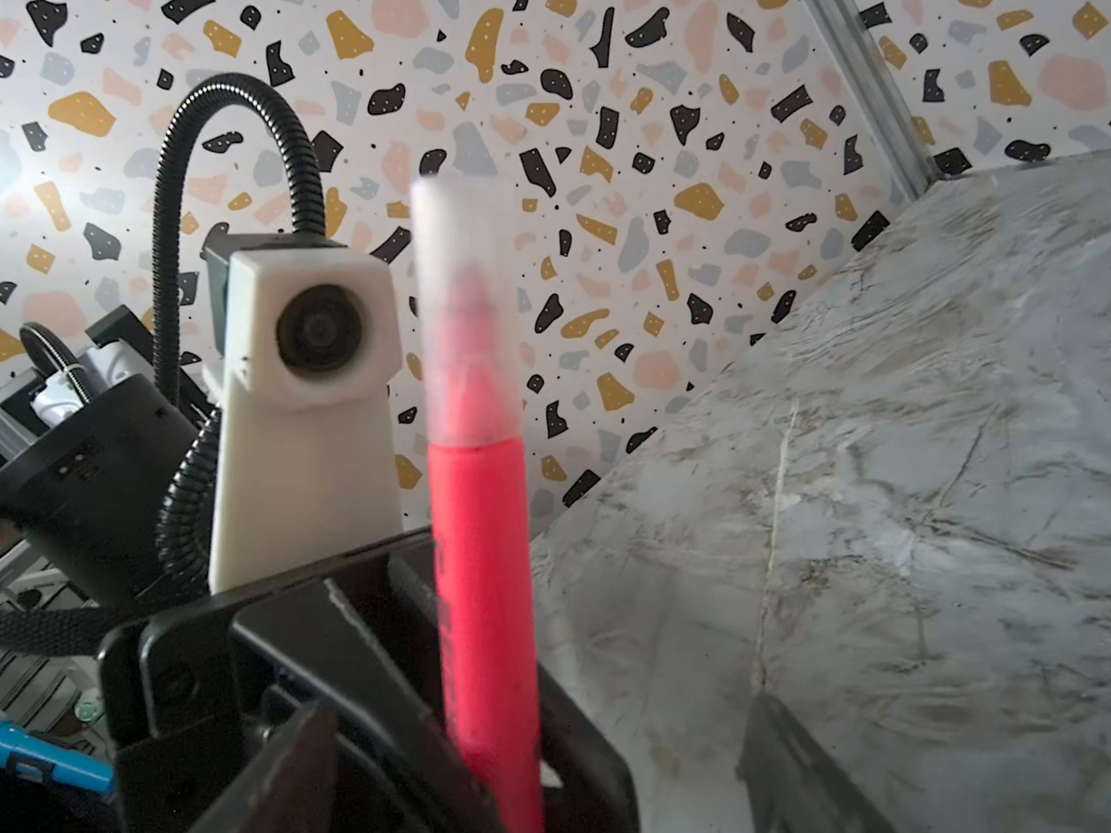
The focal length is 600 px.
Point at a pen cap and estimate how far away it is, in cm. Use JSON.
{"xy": [466, 295], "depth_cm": 8.8}
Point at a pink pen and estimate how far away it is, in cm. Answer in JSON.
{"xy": [478, 487], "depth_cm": 9.1}
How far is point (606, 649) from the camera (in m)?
0.486
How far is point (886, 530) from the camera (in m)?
0.394
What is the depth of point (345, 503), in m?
0.162
